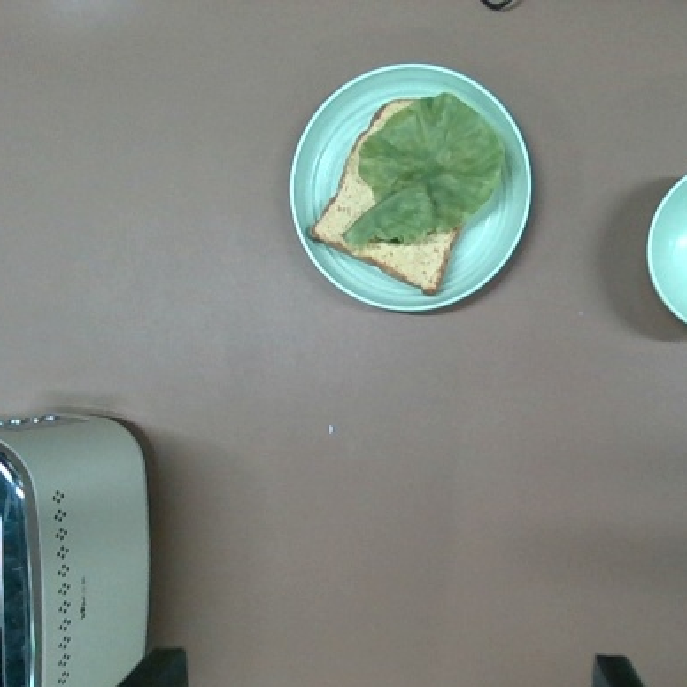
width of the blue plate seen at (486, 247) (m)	0.198
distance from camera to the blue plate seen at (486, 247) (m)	0.573
